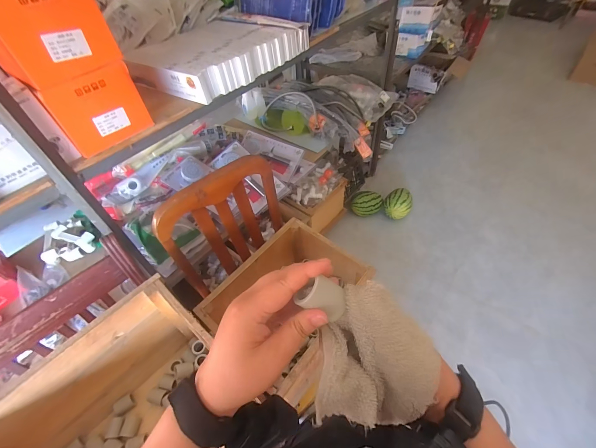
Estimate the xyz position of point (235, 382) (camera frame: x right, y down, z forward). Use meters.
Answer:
(-0.046, 0.118, 0.212)

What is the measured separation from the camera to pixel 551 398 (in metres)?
1.162

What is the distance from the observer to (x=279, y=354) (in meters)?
0.222

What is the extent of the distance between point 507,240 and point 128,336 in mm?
1843

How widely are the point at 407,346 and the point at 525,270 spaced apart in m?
1.725

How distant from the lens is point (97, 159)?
0.623 meters

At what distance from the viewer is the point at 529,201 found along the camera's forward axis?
1.747 m

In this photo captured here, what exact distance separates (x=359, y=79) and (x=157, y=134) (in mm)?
1366

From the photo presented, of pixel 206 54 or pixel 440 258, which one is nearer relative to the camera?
pixel 206 54

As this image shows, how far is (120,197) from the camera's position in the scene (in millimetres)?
1137

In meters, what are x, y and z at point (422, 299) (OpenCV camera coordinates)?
(0.641, 0.385, 1.466)

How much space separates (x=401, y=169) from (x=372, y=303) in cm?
214.9

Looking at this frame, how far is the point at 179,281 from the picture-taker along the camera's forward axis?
0.968m

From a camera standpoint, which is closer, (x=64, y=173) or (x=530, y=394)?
(x=64, y=173)

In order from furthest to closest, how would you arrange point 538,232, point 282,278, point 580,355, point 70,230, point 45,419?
point 538,232 → point 580,355 → point 70,230 → point 45,419 → point 282,278

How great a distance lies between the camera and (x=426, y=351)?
8.89 inches

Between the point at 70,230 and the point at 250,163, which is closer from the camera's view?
the point at 250,163

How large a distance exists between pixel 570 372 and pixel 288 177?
1450 millimetres

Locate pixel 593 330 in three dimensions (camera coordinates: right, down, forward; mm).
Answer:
(1323, 474, 1276)

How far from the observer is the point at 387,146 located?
2021mm

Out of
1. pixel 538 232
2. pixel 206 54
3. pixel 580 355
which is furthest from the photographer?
pixel 538 232

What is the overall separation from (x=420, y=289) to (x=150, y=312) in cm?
131.8

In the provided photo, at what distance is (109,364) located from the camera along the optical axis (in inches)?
23.86
